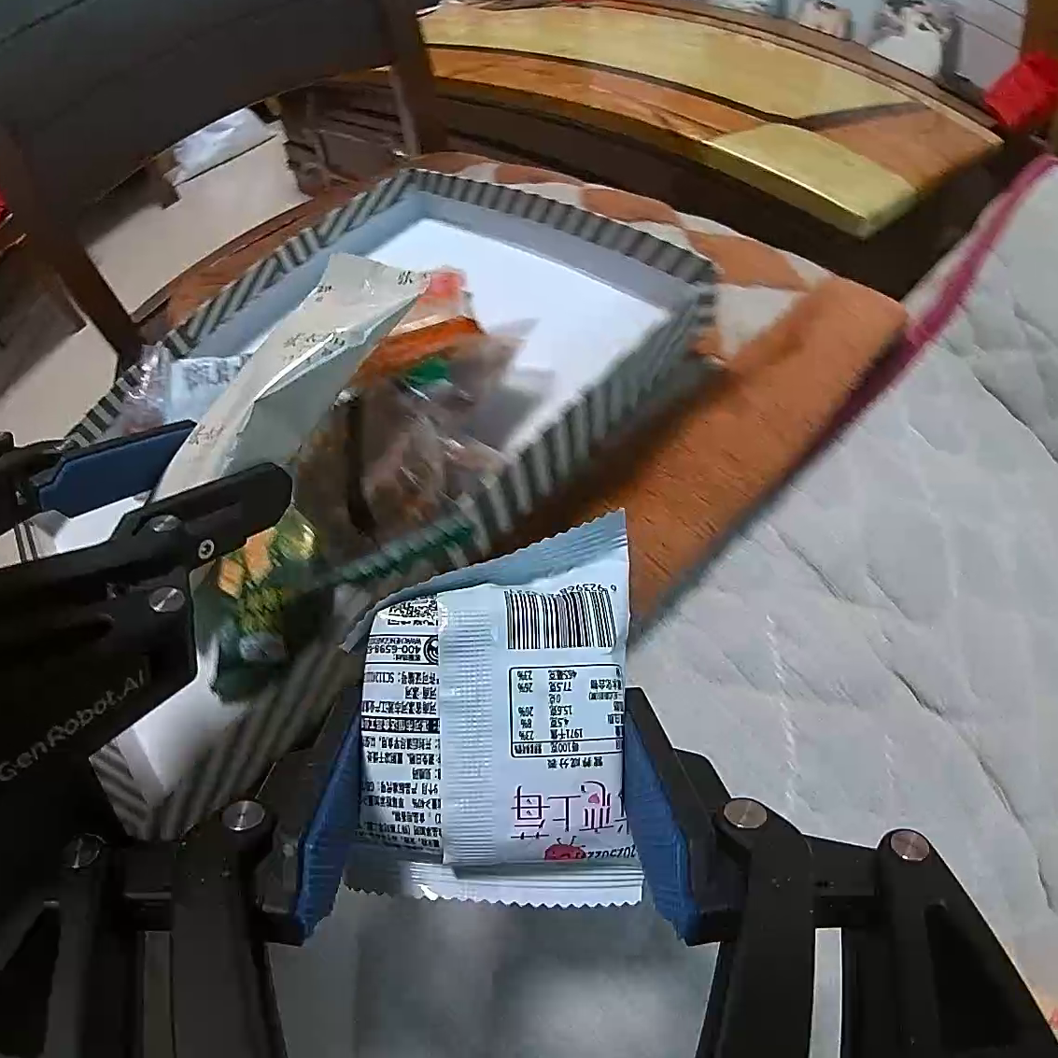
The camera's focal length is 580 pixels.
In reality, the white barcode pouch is 0.050 metres wide.
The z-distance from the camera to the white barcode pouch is 0.106 metres.
